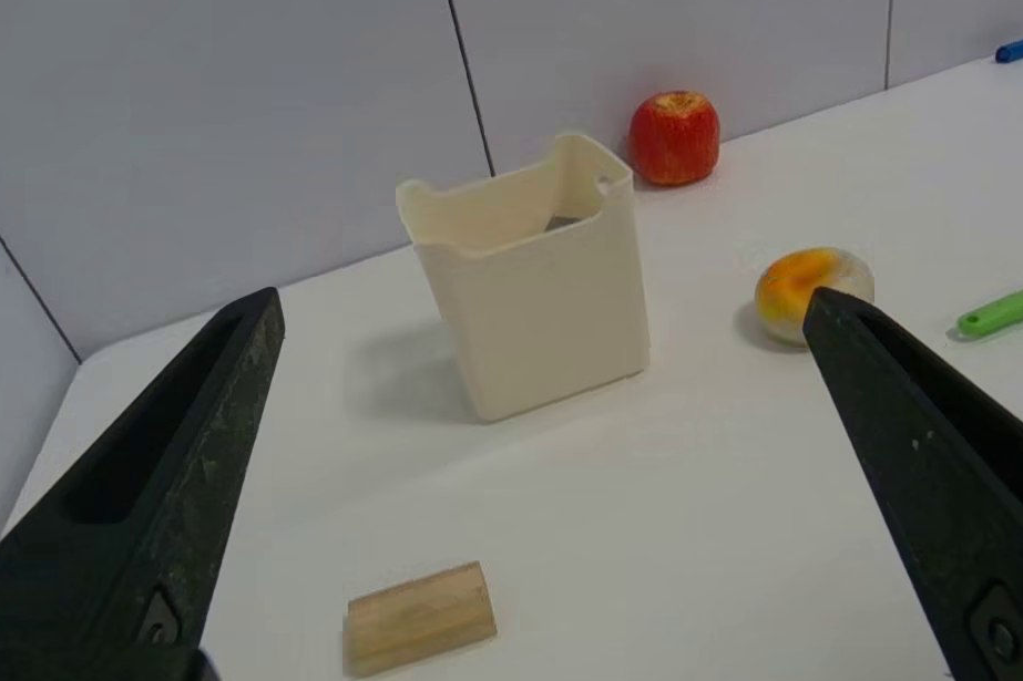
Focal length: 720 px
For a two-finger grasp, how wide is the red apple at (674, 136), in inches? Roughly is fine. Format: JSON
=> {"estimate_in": 3}
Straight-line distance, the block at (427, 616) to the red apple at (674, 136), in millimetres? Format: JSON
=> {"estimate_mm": 442}
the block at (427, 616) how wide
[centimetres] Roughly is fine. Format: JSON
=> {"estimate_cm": 3}
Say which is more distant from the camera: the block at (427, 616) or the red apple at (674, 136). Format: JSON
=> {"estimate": "red apple"}
